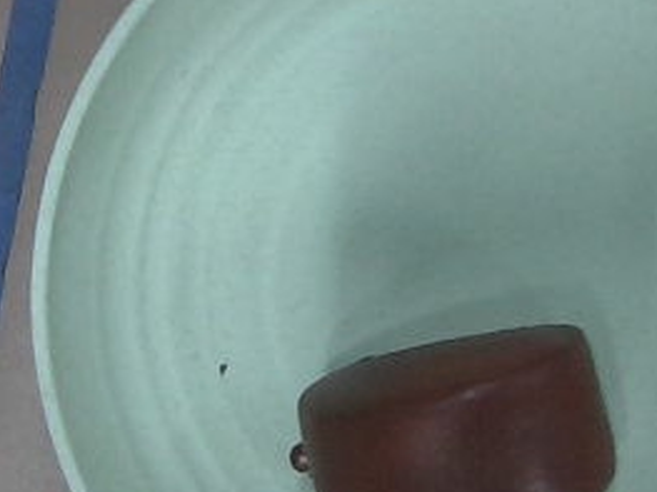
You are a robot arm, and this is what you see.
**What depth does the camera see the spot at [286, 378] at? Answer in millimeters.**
Approximately 262 millimeters.

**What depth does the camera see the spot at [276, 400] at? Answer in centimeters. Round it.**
Maybe 26 centimeters.

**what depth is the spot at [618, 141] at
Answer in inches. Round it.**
I'd estimate 10 inches.

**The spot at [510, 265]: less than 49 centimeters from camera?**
yes

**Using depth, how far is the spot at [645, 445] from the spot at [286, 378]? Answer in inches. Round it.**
It comes to 3 inches.

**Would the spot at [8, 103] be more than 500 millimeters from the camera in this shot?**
no

